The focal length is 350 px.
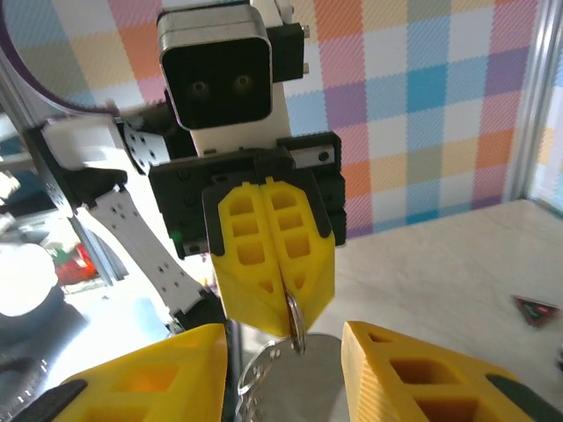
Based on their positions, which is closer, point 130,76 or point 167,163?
point 167,163

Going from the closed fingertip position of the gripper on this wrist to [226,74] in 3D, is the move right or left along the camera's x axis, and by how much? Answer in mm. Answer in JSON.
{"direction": "left", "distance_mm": 22}

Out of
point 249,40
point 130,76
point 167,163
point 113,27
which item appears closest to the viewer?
point 249,40

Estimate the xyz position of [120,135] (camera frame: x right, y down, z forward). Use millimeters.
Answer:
(-147, -72, 322)

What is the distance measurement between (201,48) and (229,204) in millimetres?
61

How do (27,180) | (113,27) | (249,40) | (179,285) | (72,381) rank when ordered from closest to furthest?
1. (72,381)
2. (249,40)
3. (179,285)
4. (113,27)
5. (27,180)

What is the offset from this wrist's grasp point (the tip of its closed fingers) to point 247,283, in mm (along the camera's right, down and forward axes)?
(-12, -9, 35)

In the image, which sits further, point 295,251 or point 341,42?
point 341,42

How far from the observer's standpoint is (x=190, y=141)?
10.68 inches

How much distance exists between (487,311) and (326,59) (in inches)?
21.04

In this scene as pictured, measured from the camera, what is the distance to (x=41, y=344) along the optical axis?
2.257ft

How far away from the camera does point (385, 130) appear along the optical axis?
75.2cm

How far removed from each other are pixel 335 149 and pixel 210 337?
133mm

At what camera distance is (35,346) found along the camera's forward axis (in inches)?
26.89

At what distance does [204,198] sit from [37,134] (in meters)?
0.361

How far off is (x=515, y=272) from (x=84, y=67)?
2.861 feet

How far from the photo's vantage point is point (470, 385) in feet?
0.197

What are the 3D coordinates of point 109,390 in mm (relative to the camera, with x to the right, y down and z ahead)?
(-30, 32, 62)

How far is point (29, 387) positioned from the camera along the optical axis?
0.598m

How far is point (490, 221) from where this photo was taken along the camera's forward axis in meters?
0.773

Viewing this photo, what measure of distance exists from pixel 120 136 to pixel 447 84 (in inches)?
26.53

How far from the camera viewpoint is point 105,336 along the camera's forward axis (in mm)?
681

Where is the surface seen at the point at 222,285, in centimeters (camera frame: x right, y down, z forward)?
(-2.1, 2.8, 13.4)

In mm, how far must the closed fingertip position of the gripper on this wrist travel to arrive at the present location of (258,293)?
34

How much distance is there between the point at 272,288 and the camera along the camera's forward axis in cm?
12.8

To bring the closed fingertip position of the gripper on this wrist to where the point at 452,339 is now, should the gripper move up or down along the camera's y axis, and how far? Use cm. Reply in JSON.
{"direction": "down", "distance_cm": 16.6}

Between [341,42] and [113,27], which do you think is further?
[341,42]
